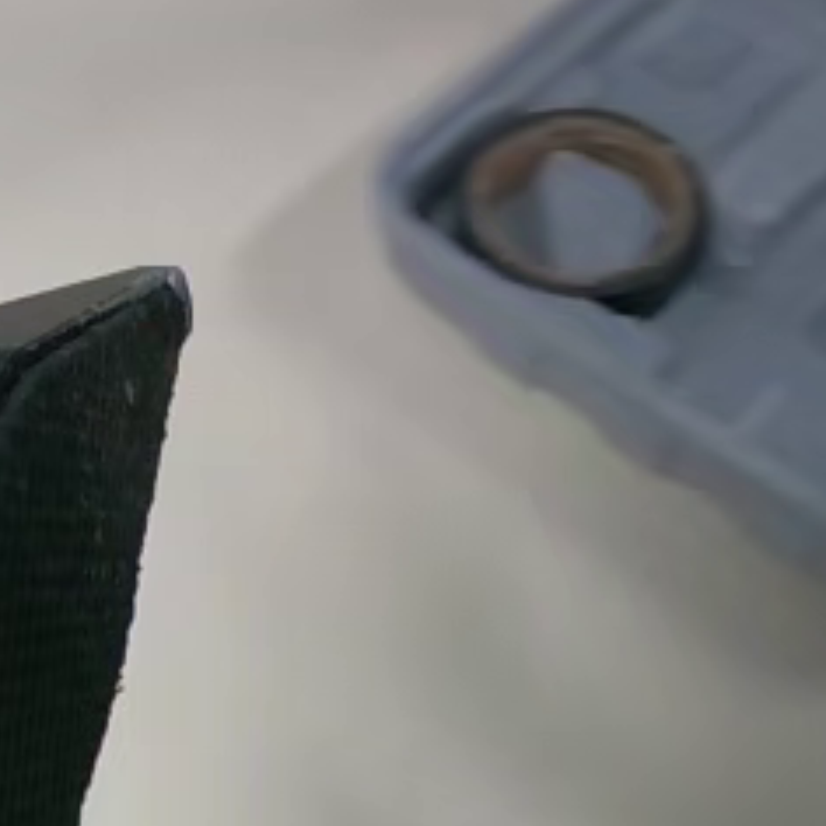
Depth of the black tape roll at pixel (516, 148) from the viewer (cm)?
24.1 cm

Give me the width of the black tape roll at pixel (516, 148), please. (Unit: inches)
1.7 in

